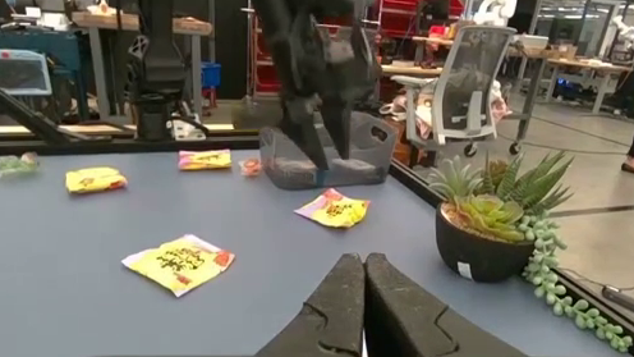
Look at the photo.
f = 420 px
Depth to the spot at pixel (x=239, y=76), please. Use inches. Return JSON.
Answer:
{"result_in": 157.1}
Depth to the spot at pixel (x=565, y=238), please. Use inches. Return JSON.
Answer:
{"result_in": 93.1}
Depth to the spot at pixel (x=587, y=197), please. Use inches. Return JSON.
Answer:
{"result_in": 118.2}
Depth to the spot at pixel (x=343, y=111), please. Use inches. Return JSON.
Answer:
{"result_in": 18.3}
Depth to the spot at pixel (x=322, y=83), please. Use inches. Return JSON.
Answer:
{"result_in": 16.7}
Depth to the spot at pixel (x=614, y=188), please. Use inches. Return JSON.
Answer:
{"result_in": 126.7}
